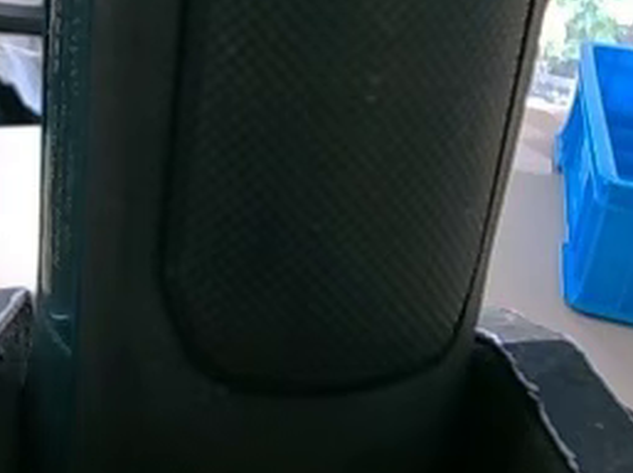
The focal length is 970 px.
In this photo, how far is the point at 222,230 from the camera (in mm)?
61

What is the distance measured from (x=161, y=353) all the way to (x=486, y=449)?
0.093ft

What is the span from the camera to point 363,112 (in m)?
0.060

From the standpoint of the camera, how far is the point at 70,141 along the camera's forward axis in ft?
0.204

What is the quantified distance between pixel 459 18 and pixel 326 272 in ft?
0.057

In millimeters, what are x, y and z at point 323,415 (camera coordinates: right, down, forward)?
(0, 12, 68)

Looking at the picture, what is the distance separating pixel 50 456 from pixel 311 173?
3.1 centimetres

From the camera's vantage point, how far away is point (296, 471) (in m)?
0.069

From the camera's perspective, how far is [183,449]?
67mm

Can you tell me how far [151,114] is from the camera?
0.193 ft

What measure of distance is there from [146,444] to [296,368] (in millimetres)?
12

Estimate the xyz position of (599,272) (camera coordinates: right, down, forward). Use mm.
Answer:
(142, 18, 532)

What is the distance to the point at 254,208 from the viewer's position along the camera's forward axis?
0.199 ft

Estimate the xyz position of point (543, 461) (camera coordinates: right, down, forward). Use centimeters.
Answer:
(1.5, 1.5, 7.0)

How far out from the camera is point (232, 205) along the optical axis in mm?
60

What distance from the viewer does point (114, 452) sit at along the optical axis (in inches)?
2.70

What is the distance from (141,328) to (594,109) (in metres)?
0.574
